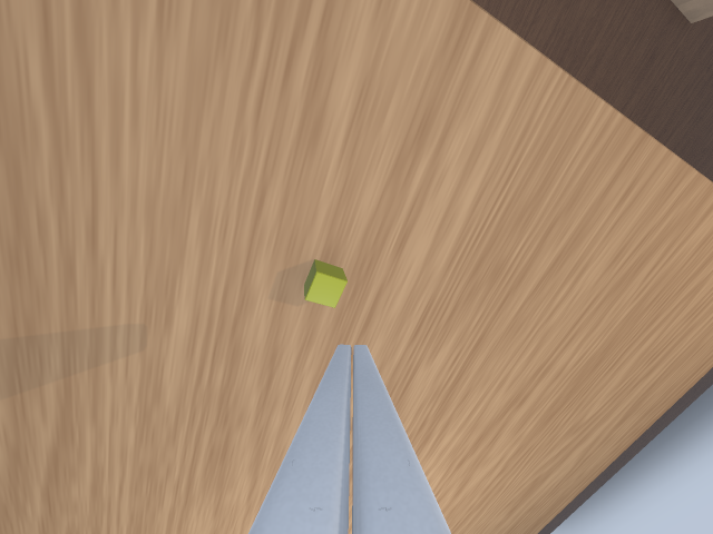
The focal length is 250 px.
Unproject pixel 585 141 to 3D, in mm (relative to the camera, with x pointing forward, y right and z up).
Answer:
(190, 176, 96)

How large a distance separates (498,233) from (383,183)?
0.11 meters

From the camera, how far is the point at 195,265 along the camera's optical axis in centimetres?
16.6

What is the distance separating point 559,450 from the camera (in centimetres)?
40.7

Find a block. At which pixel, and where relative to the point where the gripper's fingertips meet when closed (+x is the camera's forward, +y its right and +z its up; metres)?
(324,284), offset (0.067, -0.020, 0.027)

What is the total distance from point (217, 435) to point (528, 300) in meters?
0.33

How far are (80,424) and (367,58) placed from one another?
1.103 feet

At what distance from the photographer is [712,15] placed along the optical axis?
965 millimetres

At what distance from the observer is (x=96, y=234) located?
0.482 feet

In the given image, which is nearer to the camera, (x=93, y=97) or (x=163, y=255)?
(x=93, y=97)

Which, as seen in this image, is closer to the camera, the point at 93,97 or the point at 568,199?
the point at 93,97

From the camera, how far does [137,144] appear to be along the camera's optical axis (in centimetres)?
13.4

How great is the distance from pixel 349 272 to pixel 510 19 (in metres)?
1.26

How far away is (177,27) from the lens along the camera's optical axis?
119 millimetres

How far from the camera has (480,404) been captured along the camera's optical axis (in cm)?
30.5

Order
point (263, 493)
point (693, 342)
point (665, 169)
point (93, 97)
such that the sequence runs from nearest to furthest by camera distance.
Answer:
point (93, 97) < point (665, 169) < point (263, 493) < point (693, 342)

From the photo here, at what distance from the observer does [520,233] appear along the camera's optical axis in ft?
0.70

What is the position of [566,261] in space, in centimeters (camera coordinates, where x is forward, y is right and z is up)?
(23.8, 20.2, 0.5)
